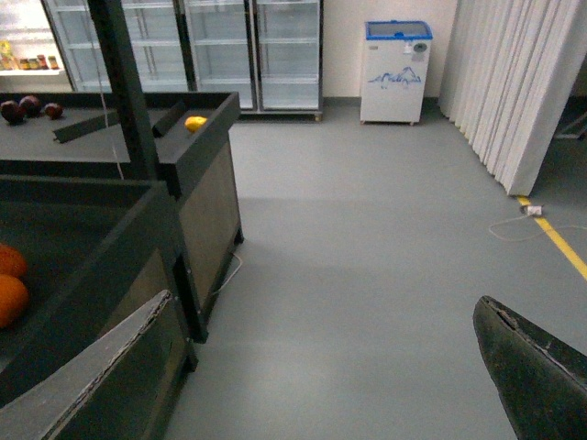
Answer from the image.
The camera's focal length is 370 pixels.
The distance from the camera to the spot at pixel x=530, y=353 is 0.08 m.
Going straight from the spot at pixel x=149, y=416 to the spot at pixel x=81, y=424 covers 0.03 m.
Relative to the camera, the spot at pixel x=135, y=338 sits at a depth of 0.08 m.
